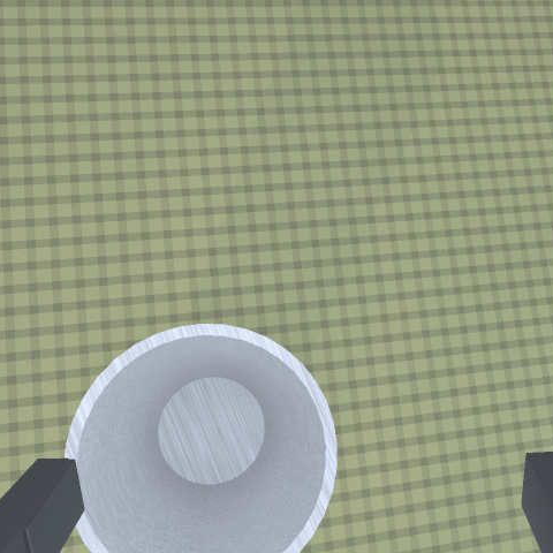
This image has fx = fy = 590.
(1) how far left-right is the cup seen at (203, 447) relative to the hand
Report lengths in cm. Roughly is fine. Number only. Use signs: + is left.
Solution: 4
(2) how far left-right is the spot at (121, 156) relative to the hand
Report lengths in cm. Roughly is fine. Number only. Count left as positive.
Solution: 8
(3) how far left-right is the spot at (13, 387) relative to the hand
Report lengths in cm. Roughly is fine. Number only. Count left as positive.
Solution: 12
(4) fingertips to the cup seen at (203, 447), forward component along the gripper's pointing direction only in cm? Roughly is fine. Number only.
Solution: 9
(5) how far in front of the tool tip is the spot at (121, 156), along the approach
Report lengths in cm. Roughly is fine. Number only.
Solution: 14
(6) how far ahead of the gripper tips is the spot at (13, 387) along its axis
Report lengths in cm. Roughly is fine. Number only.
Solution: 9
